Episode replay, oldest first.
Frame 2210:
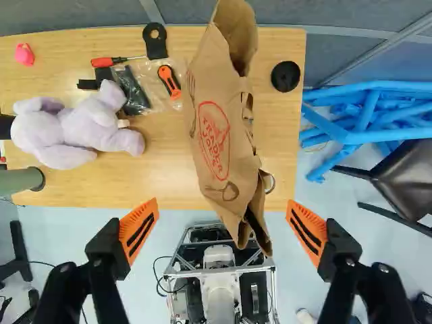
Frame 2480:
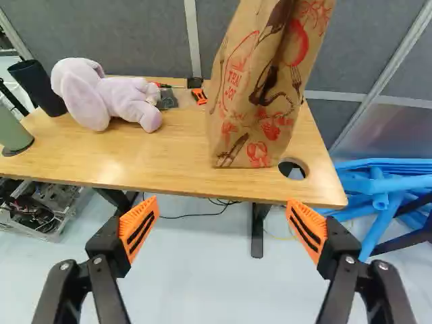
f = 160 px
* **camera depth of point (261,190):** 0.39m
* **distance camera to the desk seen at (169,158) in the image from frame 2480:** 0.45m
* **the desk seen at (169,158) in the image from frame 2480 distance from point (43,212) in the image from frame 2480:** 0.99m
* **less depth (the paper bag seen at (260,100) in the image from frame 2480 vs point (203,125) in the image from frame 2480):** the paper bag seen at (260,100) in the image from frame 2480
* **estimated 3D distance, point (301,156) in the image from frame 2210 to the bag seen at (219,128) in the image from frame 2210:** 1.12m
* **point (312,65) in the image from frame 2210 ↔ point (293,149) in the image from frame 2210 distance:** 0.58m
